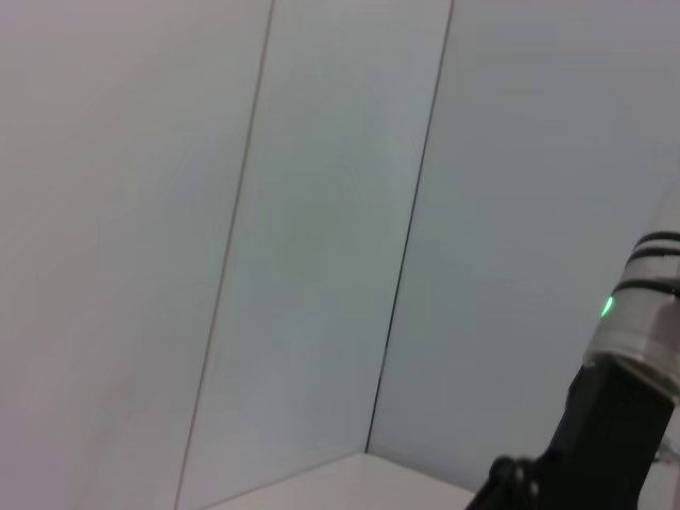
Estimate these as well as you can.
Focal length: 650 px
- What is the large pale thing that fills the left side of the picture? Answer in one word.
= Wall
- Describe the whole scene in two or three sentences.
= Plain, pale panels fill most of the view, with thin dark seams running between them, and they meet a white surface at the bottom. On the right, part of a silver and black mechanical device reaches into view, with dark bands and a small green light on it. Nothing else stands out in the scene.
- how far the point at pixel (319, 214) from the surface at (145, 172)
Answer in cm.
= 23.4
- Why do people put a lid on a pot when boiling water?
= A lid keeps the heat in, so the water boils sooner.
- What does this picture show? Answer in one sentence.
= It shows a mostly empty corner of pale panels above a white surface, with part of a silver and black machine at the right edge.
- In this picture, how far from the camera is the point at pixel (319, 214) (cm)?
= 65.7
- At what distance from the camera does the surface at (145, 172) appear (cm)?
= 45.6
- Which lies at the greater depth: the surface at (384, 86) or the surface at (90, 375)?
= surface at (384, 86)
